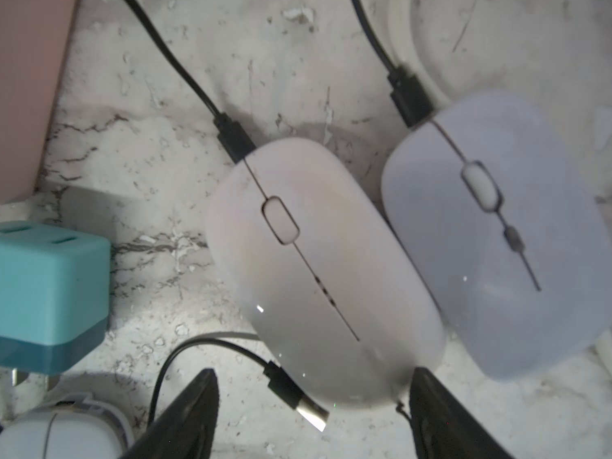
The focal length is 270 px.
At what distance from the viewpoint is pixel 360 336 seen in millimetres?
91

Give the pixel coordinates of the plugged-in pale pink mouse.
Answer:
(319, 276)

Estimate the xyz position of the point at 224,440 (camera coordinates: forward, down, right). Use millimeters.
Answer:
(132, 95, -40)

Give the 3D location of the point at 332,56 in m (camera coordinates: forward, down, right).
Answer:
(0.103, -0.060, 0.010)

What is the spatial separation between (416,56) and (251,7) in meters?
0.062

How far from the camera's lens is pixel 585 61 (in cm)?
10.3

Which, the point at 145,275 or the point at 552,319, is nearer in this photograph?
the point at 552,319

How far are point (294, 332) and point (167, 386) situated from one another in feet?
0.257

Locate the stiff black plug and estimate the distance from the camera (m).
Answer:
[235,135], 0.102 m

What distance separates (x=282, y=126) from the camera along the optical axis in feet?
0.352

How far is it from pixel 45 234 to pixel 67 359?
0.144 ft

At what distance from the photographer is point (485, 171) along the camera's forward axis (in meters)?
0.087

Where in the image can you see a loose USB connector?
(305, 405)

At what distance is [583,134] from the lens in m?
0.108

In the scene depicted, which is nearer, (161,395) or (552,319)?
(552,319)

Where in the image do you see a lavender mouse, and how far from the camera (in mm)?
(501, 233), 90 mm

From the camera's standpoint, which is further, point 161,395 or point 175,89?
point 161,395

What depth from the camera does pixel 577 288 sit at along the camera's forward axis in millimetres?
92

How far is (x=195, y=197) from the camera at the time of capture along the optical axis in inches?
4.41

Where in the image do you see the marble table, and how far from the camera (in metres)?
(150, 115), 0.106 metres

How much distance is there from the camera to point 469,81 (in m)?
0.104

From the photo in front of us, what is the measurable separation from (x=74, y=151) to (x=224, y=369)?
10.6 centimetres
